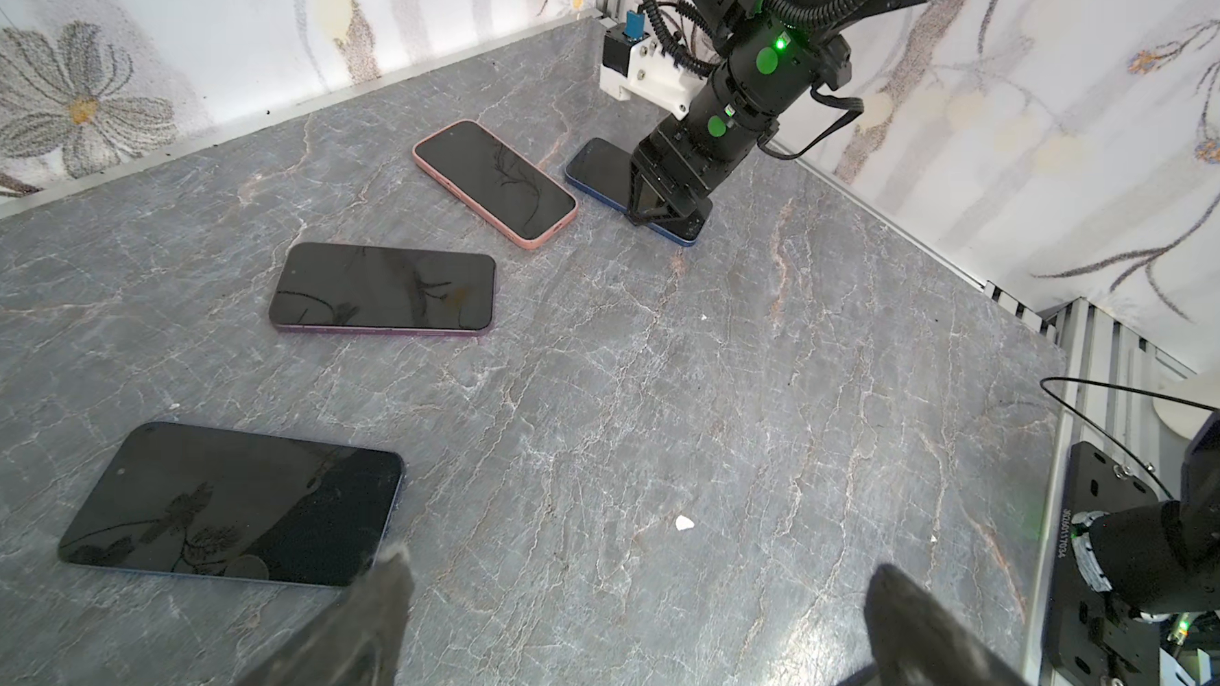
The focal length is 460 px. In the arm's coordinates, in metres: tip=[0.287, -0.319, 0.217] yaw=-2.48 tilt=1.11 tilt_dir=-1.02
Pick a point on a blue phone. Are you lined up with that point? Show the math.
Blue phone: pixel (596, 171)
Where the gripper would land if it went straight down: (553, 644)
Offset right in the image ≈ 0.007 m
Offset up in the image ≈ 0.372 m
Image right, in the arm's axes = (cos(yaw), sin(yaw)) = (cos(-2.48), sin(-2.48)) = (-0.789, -0.614)
Image up, in the arm's axes = (-sin(yaw), cos(yaw)) = (0.614, -0.789)
Move = offset right × image right + offset up × image up = 0.007 × (-0.789, -0.614) + 0.372 × (0.614, -0.789) = (0.223, -0.298) m
Target = tip + move = (0.287, -0.319) + (0.223, -0.298) = (0.510, -0.617) m
Length of the move = √(0.223² + (-0.298)²) = 0.372 m
Lined up (within 0.02 m)? 0.372 ≥ 0.02, so no
